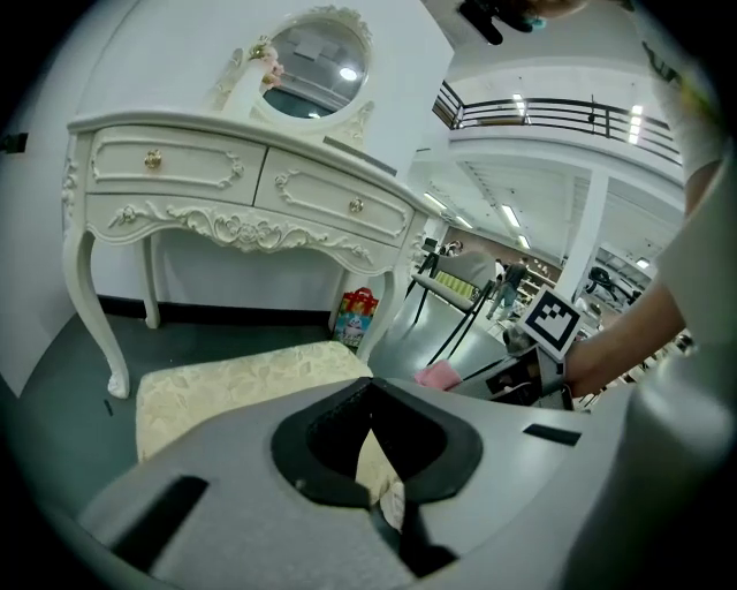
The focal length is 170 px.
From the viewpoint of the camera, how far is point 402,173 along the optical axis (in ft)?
2.556

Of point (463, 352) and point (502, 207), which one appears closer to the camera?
point (463, 352)

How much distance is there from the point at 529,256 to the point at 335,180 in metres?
6.521

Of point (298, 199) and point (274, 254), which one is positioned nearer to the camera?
point (298, 199)

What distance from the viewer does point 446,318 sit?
1886 mm

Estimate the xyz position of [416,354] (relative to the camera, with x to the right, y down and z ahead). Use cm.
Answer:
(32.0, 42.2, 111.0)

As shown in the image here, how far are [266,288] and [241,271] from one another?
0.144 meters

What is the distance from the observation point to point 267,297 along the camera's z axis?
0.789m

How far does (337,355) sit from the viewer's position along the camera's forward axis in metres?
0.289

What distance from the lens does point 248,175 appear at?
248mm

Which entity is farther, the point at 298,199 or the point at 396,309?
the point at 396,309

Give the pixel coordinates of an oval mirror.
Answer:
[323, 65]

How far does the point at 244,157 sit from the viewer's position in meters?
0.227

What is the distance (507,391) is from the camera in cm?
14.4

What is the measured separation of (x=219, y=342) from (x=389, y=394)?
0.882m

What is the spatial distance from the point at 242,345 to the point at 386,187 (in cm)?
84.0

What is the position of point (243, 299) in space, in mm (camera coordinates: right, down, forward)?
(-600, 35, 728)

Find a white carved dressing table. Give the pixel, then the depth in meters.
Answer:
(242, 190), 0.256 meters

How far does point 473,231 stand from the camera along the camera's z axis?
498.3 centimetres

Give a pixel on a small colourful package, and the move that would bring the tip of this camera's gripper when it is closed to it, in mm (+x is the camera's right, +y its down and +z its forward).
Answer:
(359,318), offset (-52, 80, 746)
